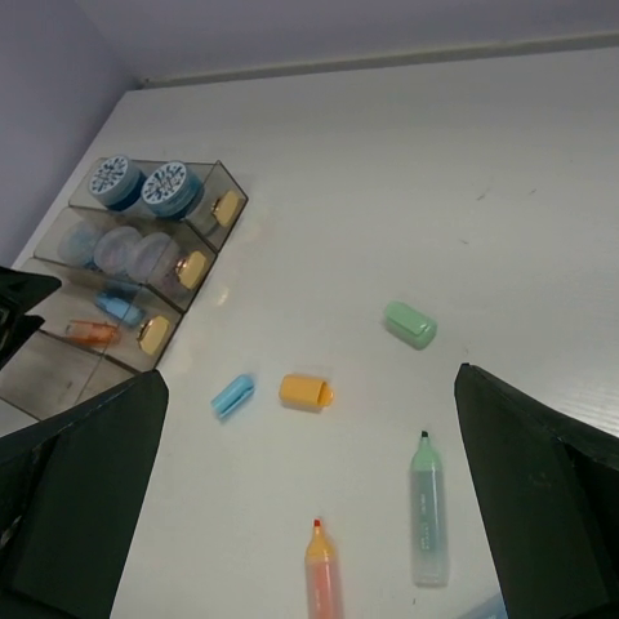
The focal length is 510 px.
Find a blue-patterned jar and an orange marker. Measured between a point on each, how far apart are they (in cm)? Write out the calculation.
Blue-patterned jar: pixel (116, 183), depth ≈ 59.6 cm
Orange marker: pixel (320, 555), depth ≈ 36.9 cm
Difference in the image plane ≈ 40.8 cm
Depth difference = 59.6 - 36.9 = 22.7 cm
Distance = √(difference in the image plane² + depth difference²) = √(40.8² + 22.7²) = 46.7 cm
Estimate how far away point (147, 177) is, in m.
0.627
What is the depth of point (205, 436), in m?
0.469
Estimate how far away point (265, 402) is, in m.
0.461
